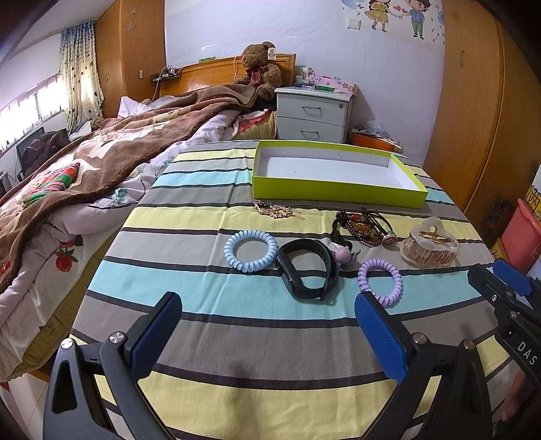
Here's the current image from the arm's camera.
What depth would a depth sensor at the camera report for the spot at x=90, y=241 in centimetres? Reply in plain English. In camera coordinates, the spot at x=90, y=241 has a depth of 39.2 cm.
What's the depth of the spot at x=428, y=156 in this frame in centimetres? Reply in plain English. The distance from the camera to the spot at x=428, y=156 is 105.7 cm.
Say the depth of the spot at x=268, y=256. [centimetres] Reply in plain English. The spot at x=268, y=256 has a depth from the camera of 20.1 cm.
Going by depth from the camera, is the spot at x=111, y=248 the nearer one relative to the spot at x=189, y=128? Yes.
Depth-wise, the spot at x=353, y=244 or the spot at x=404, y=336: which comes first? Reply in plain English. Of the spot at x=353, y=244 and the spot at x=404, y=336, the one in front from the camera's view is the spot at x=404, y=336.
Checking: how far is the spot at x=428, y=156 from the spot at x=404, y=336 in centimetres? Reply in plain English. Measured point to point, the spot at x=428, y=156 and the spot at x=404, y=336 are 157.1 cm apart.
